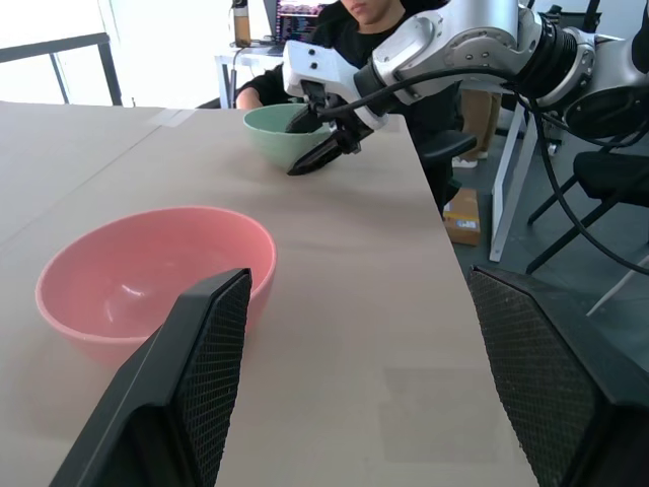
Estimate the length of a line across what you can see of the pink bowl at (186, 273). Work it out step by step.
Physical size ≈ 13.4 cm
Edge pixels: (42, 314), (275, 248)
Size in pixels = sqrt((275 - 42)^2 + (314 - 248)^2) = 242 px
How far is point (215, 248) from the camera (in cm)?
30.9
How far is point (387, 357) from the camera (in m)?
0.262
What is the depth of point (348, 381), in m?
0.246
